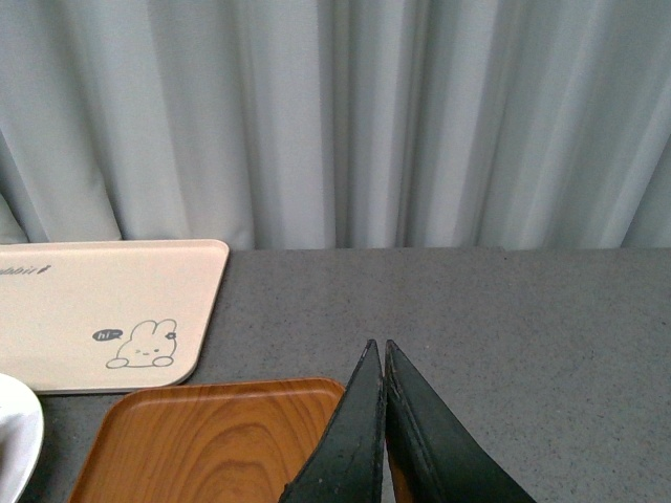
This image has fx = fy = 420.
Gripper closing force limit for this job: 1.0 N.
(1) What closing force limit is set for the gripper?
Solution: The closing force limit is 1.0 N.
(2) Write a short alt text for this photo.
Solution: A robot gripper's dark pointed fingers over a brown wood-grain tray, with a pale board bearing a bunny drawing behind it.
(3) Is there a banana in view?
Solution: No, there isn't.
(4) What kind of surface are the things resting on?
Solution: They are resting on a dark grey, finely speckled surface.
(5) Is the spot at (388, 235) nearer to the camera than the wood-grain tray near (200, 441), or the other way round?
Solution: The wood-grain tray near (200, 441)
